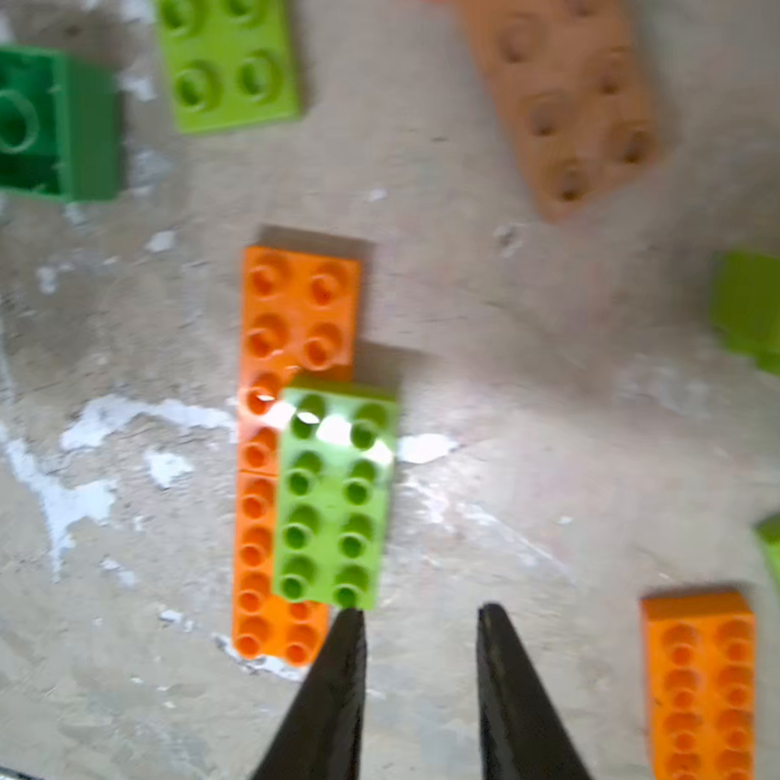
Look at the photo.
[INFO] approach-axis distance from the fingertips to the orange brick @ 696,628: 0.041 meters
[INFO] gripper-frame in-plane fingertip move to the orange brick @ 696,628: Right 0.085 meters, then down 0.054 meters
